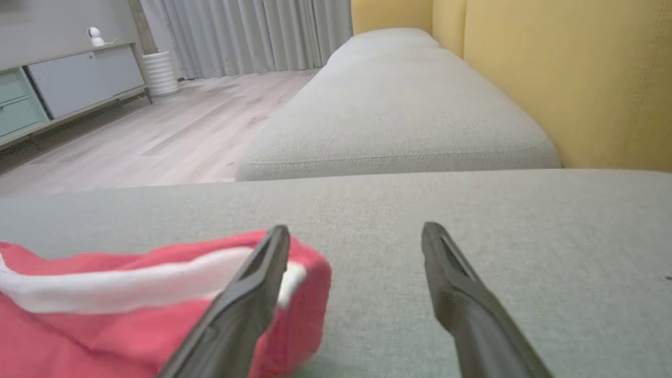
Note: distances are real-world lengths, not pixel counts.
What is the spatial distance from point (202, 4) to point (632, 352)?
414.3cm

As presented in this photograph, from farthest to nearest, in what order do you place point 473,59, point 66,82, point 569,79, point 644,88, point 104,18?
point 104,18 > point 66,82 > point 473,59 > point 569,79 > point 644,88

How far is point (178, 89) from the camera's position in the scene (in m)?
3.271

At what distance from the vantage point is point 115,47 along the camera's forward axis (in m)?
2.536

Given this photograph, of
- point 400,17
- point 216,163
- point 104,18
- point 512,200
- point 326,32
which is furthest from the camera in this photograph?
point 326,32

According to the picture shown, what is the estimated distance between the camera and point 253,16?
11.397 feet

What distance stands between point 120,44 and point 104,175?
155.0cm

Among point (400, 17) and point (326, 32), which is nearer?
point (400, 17)

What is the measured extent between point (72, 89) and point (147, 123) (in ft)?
1.529

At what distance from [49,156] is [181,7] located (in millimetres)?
2300

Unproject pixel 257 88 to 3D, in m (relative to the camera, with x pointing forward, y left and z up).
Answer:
(2.934, 0.674, 0.859)

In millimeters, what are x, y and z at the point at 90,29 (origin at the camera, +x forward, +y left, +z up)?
(2530, 1814, 1181)

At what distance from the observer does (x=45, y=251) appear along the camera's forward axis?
0.308 metres

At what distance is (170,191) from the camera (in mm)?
413

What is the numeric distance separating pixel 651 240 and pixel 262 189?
1.164 feet

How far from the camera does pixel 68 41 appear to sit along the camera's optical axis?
8.212 feet

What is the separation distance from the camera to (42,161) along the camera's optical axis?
73.76 inches

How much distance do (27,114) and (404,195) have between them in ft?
8.012

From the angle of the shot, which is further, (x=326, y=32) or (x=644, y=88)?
(x=326, y=32)

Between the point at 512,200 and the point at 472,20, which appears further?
the point at 472,20

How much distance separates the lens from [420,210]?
0.291 meters

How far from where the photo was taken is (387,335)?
181mm

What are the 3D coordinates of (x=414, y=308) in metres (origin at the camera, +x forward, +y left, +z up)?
(0.195, -0.048, -0.073)
